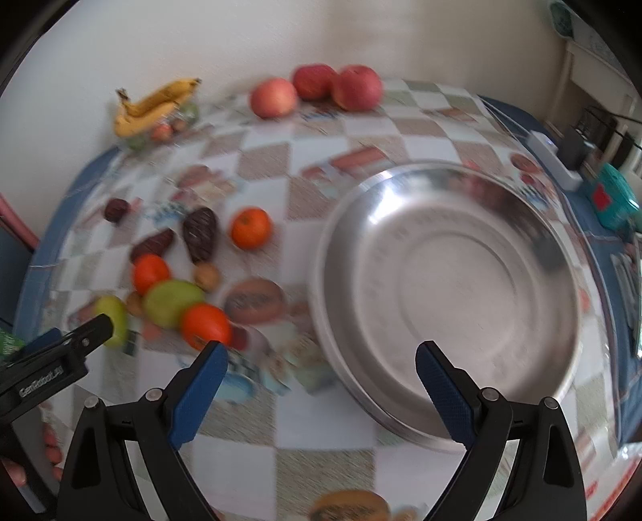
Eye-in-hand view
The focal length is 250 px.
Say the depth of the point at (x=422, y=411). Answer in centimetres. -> 12.7
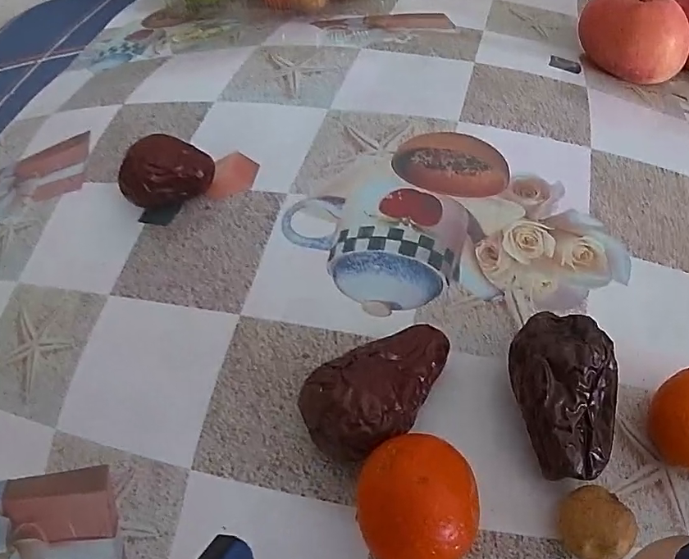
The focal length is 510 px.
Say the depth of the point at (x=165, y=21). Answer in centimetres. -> 35.7
